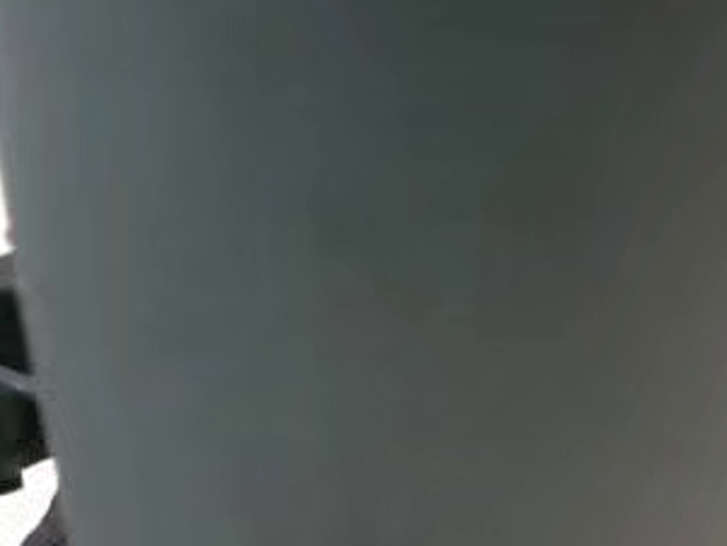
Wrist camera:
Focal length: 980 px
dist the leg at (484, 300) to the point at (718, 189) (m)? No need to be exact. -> Around 0.01 m, point to point.
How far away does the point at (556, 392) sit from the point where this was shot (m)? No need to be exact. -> About 0.04 m from the camera.
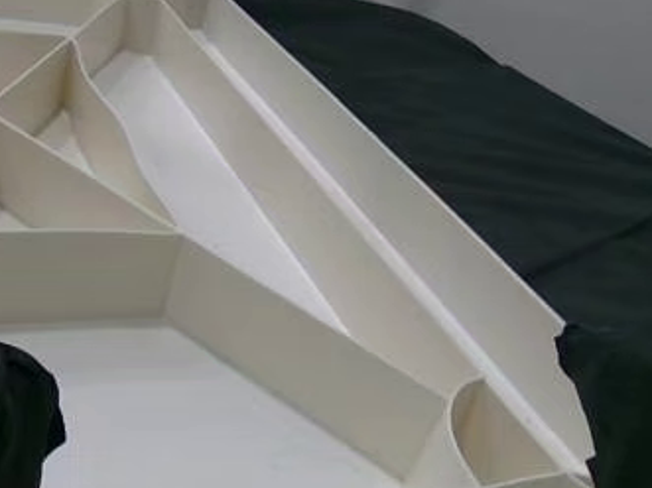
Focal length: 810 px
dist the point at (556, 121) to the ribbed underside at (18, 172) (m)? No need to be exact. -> Around 0.47 m, point to point.
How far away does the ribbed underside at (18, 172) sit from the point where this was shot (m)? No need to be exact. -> About 0.27 m from the camera.
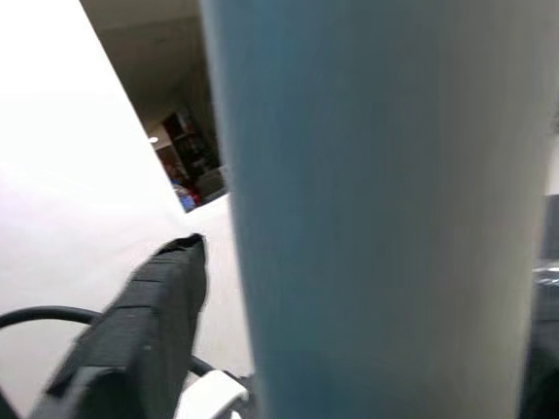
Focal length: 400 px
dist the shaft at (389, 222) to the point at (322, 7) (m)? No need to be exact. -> Around 0.03 m, point to point.
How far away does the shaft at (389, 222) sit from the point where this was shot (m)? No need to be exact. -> About 0.05 m from the camera.
